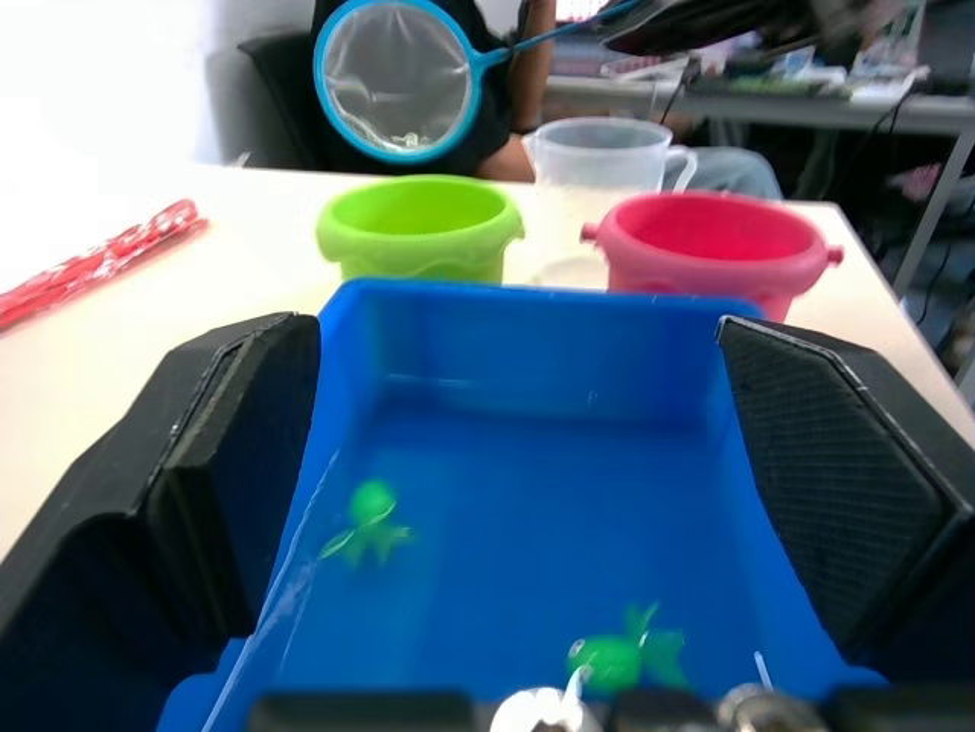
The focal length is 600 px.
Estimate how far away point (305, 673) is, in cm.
20.5
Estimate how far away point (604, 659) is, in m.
0.20
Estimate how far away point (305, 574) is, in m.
0.23
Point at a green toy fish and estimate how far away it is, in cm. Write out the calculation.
Position in the image: (614, 659)
Endpoints: (568, 653), (683, 644)
Apparent size = √((683 − 568)² + (653 − 644)²) = 115 px
Physical size ≈ 4.0 cm
Distance from the camera = focal length × physical size ÷ apparent size = 600 × 4.0 ÷ 115 = 20.9 cm
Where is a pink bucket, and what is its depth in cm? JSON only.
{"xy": [661, 224], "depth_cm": 37.6}
